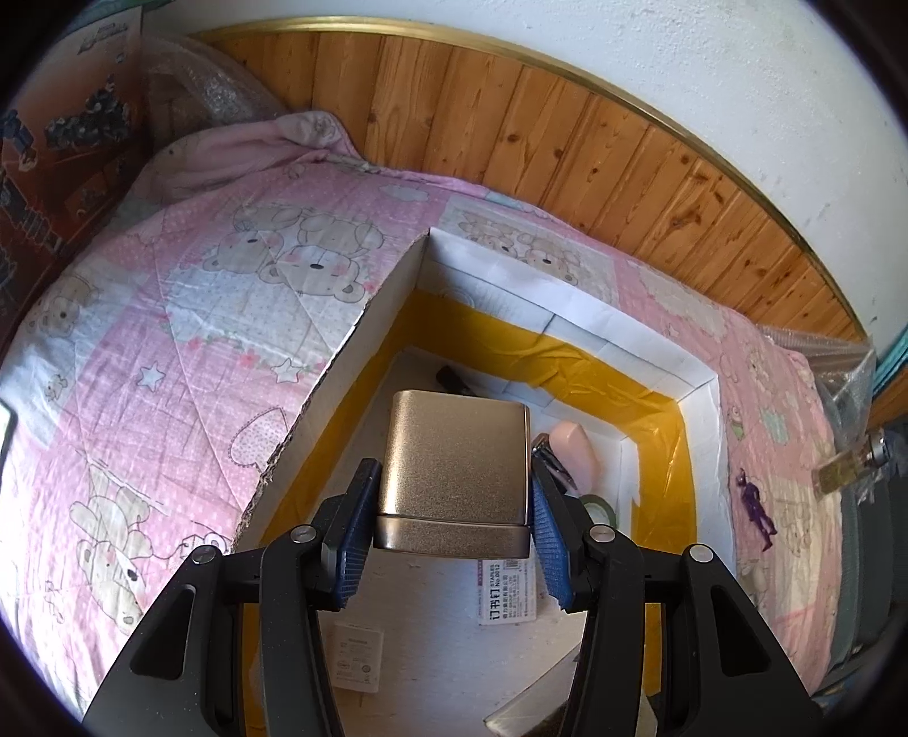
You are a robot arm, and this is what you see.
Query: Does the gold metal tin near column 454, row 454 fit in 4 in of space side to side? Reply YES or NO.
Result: YES
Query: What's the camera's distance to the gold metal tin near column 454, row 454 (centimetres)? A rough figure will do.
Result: 11 cm
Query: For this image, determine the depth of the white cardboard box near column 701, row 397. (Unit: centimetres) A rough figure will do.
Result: 21 cm
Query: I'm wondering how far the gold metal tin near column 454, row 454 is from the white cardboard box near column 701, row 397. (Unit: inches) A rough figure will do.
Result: 8 in
